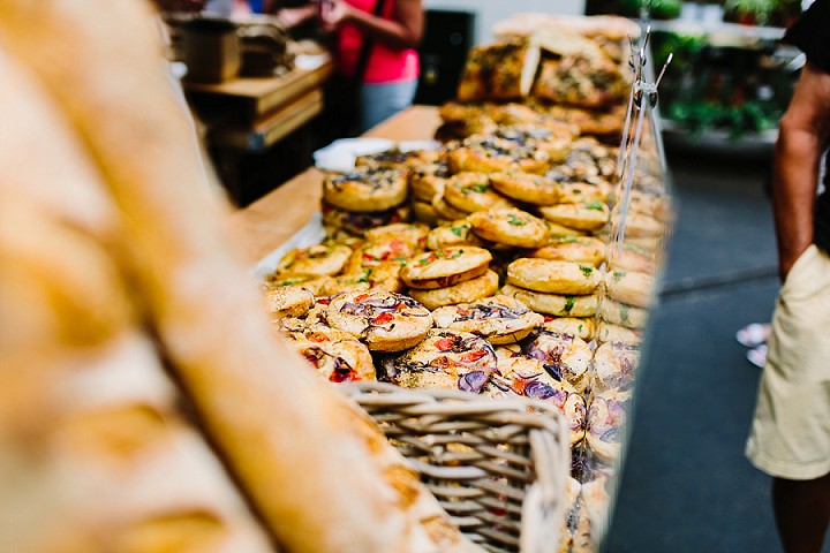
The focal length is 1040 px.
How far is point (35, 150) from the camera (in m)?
0.618
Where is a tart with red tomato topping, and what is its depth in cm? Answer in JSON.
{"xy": [490, 318], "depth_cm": 125.8}
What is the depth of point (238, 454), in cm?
68.3
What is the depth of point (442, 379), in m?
1.124
